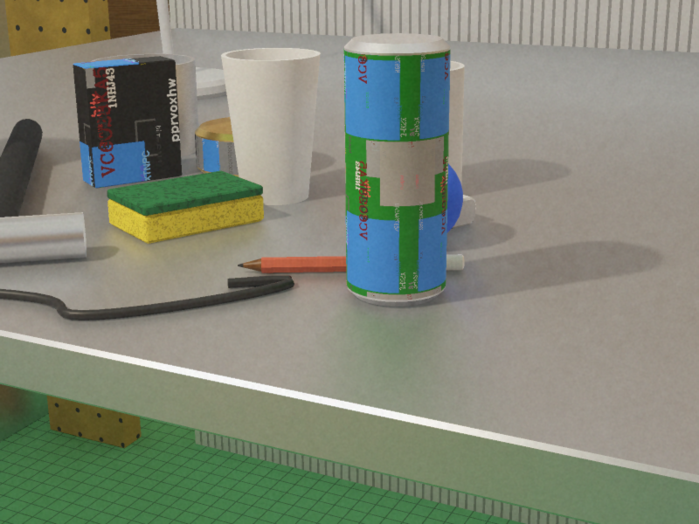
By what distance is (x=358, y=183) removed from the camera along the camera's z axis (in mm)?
543

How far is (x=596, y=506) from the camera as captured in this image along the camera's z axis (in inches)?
16.20

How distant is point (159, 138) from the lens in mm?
816

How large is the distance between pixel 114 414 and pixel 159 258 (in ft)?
4.970

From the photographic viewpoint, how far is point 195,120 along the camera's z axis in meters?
0.911

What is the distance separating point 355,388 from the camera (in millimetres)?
465

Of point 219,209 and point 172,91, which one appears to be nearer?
point 219,209

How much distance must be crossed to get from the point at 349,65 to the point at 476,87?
0.715 m

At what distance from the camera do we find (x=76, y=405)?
83.59 inches

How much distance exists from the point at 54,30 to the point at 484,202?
133.2 cm

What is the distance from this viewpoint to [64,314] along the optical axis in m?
0.544

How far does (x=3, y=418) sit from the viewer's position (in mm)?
2125

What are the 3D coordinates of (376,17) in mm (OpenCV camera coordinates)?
(42, -382, 1693)

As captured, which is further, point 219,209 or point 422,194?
point 219,209

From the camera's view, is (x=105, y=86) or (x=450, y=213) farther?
(x=105, y=86)

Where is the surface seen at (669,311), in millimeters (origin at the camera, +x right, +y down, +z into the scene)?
(162, 25, 549)

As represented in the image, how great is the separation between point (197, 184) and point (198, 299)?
168 mm
